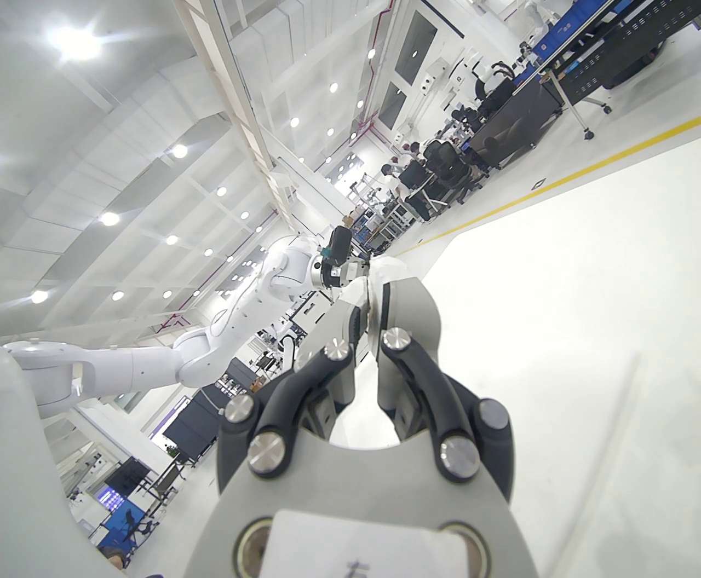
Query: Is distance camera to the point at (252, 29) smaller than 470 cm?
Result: yes
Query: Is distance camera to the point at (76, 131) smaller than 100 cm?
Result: no
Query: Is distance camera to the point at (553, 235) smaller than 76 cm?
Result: yes
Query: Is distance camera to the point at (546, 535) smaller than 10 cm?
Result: no
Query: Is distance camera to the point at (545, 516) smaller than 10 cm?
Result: no
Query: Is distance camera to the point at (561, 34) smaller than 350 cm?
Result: yes
